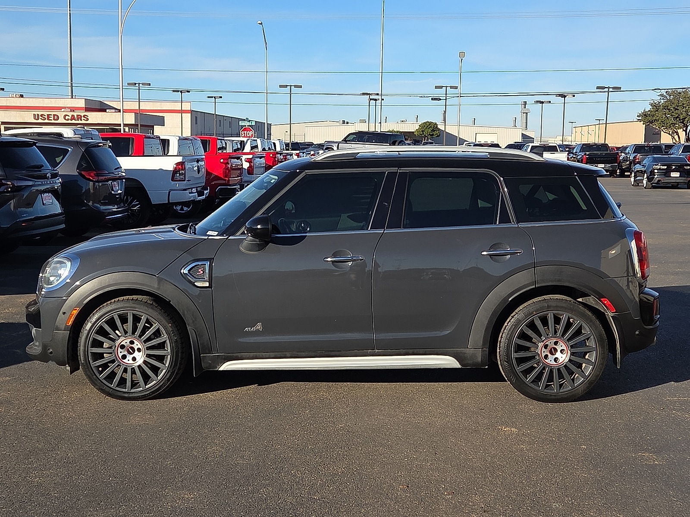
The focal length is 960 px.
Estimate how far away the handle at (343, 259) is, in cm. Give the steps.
Opposite edges: (323, 259), (364, 259)
Actual size ≈ 25.3 cm
Size in the image = 364 - 323 = 41 px
Distance = focal length × actual size / size in the image = 960 × 25.3 / 41 = 592.4 cm
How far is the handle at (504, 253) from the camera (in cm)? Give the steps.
Opposite edges: (481, 253), (522, 252)
Actual size ≈ 25.9 cm
Size in the image = √((522 - 481)² + (253 - 252)²) = 41 px
Distance = focal length × actual size / size in the image = 960 × 25.9 / 41 = 606.4 cm
